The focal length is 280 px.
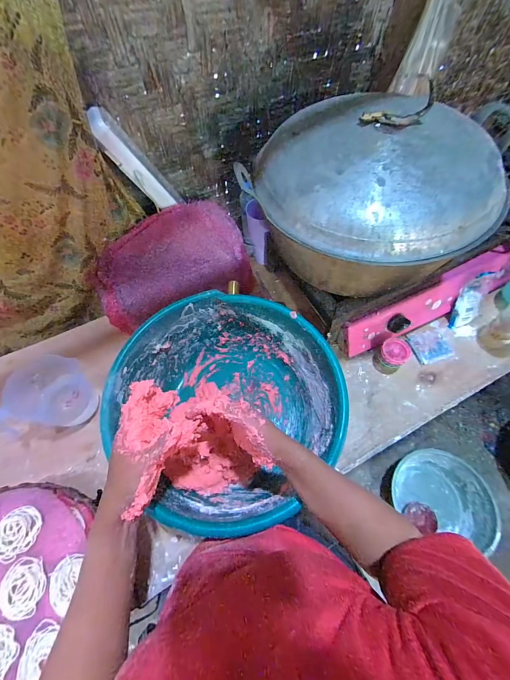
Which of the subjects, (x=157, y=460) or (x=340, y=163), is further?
(x=340, y=163)

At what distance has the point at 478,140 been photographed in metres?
0.46

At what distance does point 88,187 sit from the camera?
0.59 metres

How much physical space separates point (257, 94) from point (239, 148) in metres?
0.13

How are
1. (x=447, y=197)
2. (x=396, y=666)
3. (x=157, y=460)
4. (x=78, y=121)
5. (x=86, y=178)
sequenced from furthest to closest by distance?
(x=86, y=178), (x=78, y=121), (x=447, y=197), (x=157, y=460), (x=396, y=666)

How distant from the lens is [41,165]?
524 mm

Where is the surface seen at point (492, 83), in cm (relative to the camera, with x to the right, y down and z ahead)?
(91.6, -98.8, 106.2)

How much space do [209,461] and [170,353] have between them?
267 millimetres

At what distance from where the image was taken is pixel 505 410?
1464 mm

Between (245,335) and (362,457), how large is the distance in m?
0.38

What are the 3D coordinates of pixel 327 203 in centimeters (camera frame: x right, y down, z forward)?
(11.7, -22.2, 44.6)

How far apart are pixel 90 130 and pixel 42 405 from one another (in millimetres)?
585

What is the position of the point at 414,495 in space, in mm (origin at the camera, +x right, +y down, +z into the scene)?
(807, 785, 1390)

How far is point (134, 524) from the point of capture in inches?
13.58

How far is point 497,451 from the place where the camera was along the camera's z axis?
1.46 metres

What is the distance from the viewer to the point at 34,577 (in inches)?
17.84

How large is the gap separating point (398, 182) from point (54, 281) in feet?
2.67

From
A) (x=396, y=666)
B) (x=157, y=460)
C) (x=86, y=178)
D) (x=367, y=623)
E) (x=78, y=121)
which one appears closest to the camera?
(x=396, y=666)

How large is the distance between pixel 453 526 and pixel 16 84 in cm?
202.3

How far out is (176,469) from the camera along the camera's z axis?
0.52 meters

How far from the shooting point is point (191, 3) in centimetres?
53.1

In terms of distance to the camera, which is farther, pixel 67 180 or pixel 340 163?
pixel 67 180

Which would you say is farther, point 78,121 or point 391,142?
point 78,121
